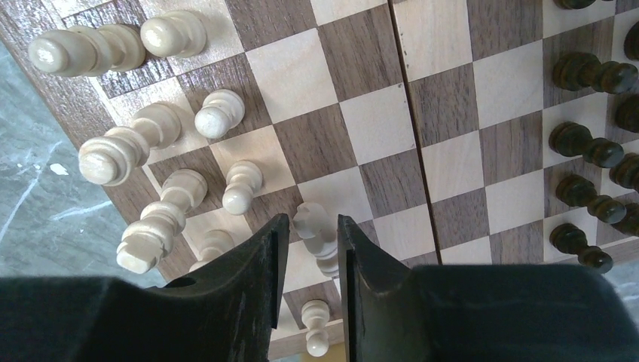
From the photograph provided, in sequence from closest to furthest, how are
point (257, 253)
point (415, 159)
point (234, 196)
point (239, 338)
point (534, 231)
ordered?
point (239, 338)
point (257, 253)
point (234, 196)
point (415, 159)
point (534, 231)

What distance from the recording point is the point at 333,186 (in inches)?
6.12

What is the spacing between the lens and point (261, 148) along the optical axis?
0.477ft

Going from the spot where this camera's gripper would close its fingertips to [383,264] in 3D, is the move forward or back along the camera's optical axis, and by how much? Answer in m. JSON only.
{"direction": "back", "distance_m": 0.065}

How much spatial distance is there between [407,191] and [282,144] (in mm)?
64

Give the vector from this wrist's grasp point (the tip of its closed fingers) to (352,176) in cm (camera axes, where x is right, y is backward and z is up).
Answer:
(1.8, -0.5, 2.0)

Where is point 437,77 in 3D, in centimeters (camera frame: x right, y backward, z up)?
(4.7, -13.7, 4.3)

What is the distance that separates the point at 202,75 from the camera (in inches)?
5.14

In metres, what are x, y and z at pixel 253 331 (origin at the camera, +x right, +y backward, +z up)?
(-0.018, -0.080, -0.037)

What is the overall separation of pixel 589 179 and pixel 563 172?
1.6 cm

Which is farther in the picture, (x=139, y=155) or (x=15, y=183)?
(x=15, y=183)

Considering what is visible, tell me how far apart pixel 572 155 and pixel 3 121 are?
0.269 m

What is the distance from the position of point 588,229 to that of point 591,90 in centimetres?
8.0

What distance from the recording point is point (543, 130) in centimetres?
15.1

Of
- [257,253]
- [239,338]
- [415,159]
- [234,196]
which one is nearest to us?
[239,338]

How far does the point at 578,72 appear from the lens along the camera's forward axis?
13.0 cm

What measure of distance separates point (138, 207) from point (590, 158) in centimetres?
20.2

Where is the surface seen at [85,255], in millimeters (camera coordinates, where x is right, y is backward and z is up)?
(-143, -192, -45)

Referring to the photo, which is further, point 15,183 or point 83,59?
point 15,183

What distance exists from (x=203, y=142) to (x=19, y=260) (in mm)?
149

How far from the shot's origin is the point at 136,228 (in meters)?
0.108

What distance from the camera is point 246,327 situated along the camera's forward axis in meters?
0.072

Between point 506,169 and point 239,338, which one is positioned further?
point 506,169

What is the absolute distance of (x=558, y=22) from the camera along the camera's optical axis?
131mm

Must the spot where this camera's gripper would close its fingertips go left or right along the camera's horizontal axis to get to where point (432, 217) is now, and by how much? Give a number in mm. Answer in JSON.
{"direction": "right", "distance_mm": 61}

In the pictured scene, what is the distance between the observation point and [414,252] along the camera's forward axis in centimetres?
17.6

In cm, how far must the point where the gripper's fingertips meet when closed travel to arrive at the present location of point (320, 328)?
6.4
